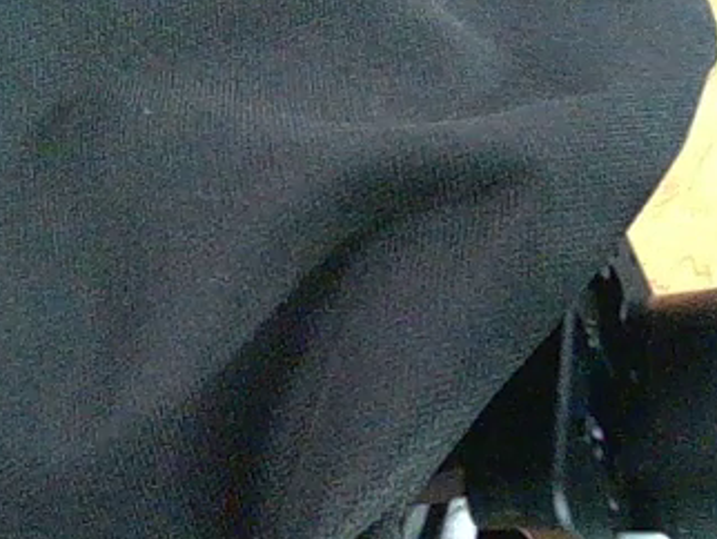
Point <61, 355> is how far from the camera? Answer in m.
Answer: ~0.154 metres.
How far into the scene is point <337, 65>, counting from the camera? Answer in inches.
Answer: ~6.6 inches.
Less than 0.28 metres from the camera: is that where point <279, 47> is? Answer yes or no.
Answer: Yes.
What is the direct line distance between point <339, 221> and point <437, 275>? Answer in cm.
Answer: ~1.8 centimetres.
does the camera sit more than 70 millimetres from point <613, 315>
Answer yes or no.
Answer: Yes.
